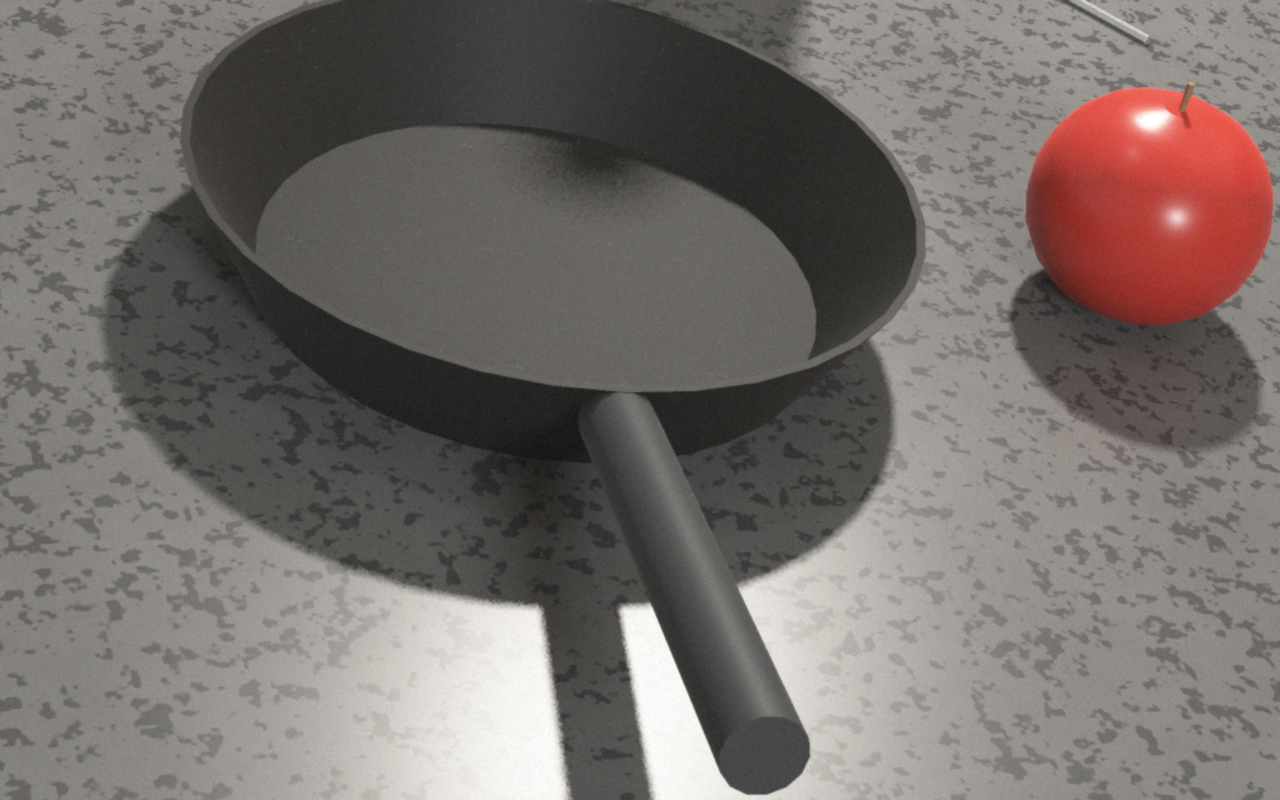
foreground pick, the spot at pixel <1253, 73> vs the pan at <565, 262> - the pan at <565, 262>
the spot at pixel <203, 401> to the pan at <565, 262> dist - 0.145 m
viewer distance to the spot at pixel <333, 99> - 0.885 m
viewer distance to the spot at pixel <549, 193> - 0.888 m
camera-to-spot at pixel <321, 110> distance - 0.881 m
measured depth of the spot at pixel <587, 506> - 0.759 m
